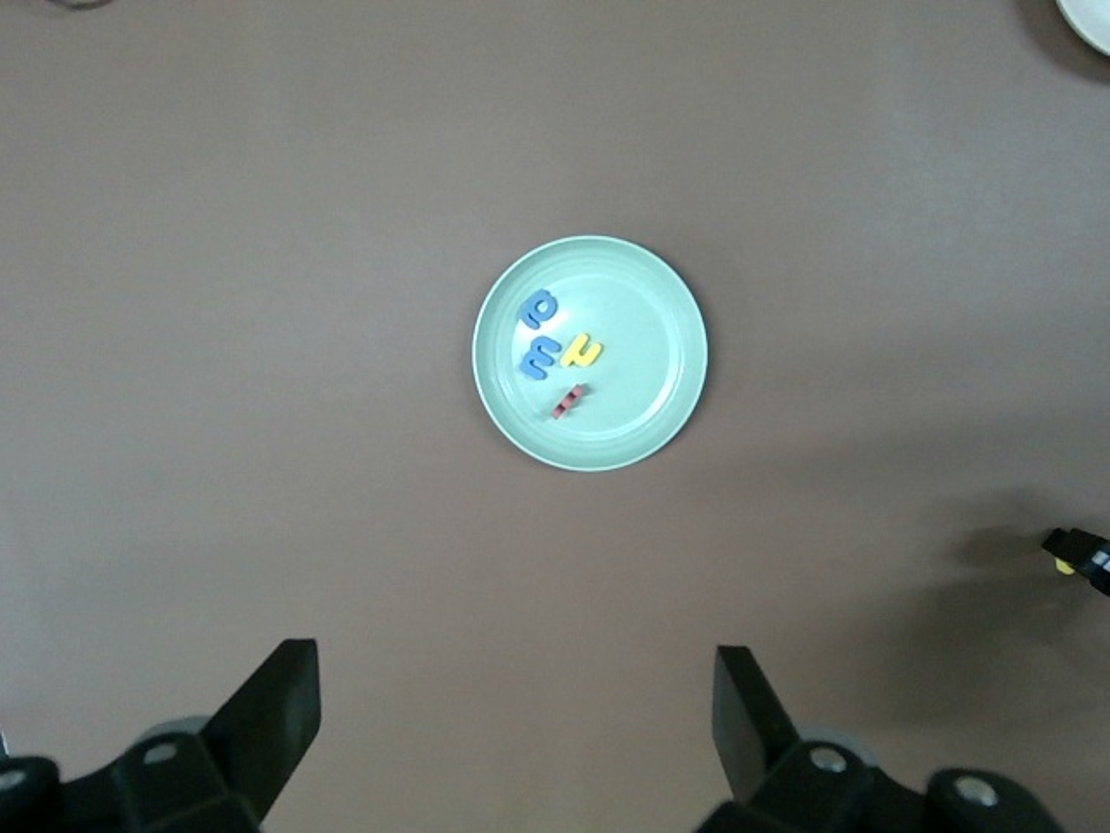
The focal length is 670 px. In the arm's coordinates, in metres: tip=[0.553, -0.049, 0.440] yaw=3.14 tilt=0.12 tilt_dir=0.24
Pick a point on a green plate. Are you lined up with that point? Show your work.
Green plate: at (649, 408)
Going straight down, the gripper lands at: (605, 436)
Error right in the picture ≈ 0.039 m
Error up in the picture ≈ 0.024 m
Picture right, in the arm's axes = (cos(yaw), sin(yaw)) = (cos(3.14), sin(3.14)) = (-1.000, 0.002)
Picture up, in the arm's axes = (-sin(yaw), cos(yaw)) = (-0.002, -1.000)
Move = error right * picture right + error up * picture up = 0.039 * (-1.000, 0.002) + 0.024 * (-0.002, -1.000) = (-0.039, -0.024) m
Target = tip + move = (0.553, -0.049) + (-0.039, -0.024) = (0.514, -0.073) m
Distance to move = sqrt((-0.039)^2 + (-0.024)^2) = 0.046 m
Lined up (within 0.02 m)? 0.046 >= 0.02, so no
